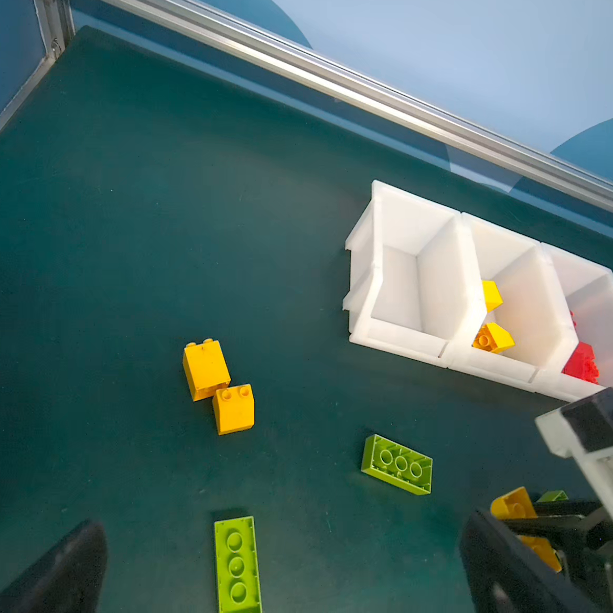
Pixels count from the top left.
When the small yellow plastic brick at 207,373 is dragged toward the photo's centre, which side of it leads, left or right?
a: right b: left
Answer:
a
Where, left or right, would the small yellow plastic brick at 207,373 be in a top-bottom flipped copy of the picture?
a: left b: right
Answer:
a
